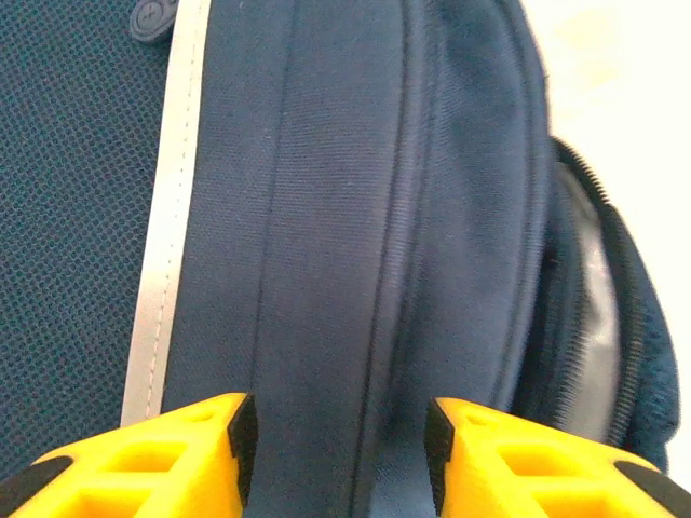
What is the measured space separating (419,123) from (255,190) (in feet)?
0.13

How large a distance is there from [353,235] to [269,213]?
0.071 feet

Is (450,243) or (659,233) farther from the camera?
(659,233)

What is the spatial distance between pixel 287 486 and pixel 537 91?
117 millimetres

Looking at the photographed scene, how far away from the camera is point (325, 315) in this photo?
9.5 centimetres

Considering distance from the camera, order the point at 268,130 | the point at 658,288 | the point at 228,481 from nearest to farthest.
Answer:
the point at 228,481, the point at 268,130, the point at 658,288

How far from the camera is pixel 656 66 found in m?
0.22

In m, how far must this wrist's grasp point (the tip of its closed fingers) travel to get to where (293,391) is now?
0.01

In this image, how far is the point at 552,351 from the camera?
0.376 feet

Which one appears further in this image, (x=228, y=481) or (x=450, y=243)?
(x=450, y=243)

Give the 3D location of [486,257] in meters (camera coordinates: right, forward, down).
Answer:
(0.036, 0.104, -0.001)

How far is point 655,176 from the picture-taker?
0.691 ft

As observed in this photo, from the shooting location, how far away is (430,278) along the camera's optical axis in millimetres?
104

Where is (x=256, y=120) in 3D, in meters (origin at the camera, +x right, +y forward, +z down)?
(-0.020, 0.102, -0.034)

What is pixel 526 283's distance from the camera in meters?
0.10

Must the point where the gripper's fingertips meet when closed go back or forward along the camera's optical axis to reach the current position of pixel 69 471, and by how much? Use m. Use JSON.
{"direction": "back", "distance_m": 0.033}

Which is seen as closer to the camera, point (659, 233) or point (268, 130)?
point (268, 130)

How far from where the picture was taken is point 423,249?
0.335 ft

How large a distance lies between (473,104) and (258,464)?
0.10m

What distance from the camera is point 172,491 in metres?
0.06

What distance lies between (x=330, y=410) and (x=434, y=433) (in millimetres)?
23

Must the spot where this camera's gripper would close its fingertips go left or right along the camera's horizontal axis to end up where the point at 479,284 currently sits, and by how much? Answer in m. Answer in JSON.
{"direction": "right", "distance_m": 0.034}

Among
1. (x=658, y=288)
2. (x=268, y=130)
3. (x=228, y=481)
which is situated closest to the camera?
(x=228, y=481)

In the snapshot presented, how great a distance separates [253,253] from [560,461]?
0.07 meters

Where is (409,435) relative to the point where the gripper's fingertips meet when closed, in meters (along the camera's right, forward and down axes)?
(0.017, 0.011, 0.008)

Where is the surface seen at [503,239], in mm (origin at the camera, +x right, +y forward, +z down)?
(40, 104, -6)

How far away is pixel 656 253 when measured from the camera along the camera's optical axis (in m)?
0.20
